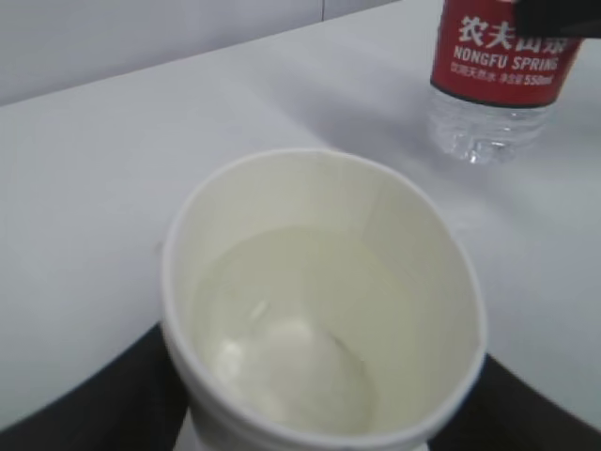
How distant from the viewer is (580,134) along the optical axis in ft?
1.247

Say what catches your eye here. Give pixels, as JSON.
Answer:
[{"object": "bottle", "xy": [498, 85]}, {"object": "cup", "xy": [319, 301]}]

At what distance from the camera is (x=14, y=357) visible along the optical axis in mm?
182

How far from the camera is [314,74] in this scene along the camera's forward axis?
0.391 meters

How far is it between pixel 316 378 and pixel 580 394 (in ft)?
0.465

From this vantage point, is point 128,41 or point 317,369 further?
point 128,41

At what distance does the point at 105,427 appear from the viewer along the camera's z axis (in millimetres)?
70

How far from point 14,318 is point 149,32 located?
11.11 inches

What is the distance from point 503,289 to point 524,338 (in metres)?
0.029

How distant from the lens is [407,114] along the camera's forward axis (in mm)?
364

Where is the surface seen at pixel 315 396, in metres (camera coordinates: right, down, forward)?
(0.004, 0.056, 0.142)

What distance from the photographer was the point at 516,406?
78 mm

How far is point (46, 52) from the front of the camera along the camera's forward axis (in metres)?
0.346

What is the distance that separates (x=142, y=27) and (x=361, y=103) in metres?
0.196

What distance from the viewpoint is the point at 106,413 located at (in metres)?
0.073

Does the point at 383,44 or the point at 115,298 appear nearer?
the point at 115,298

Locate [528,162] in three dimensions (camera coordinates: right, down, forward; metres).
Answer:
(0.166, -0.037, 0.342)

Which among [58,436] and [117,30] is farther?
[117,30]
